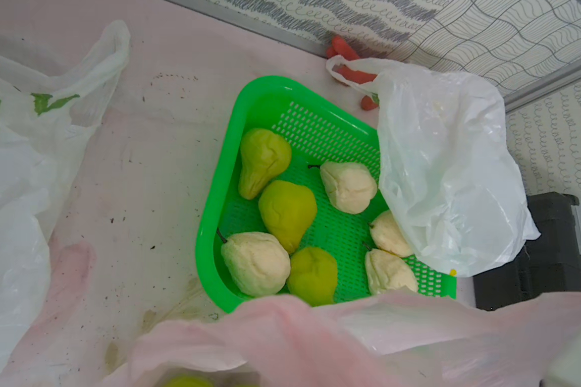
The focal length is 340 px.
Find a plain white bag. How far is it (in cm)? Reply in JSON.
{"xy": [450, 182], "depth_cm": 48.0}
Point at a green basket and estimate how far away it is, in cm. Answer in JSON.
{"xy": [278, 104], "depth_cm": 42.4}
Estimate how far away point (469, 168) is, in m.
0.477
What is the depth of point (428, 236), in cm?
46.3
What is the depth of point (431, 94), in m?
0.505
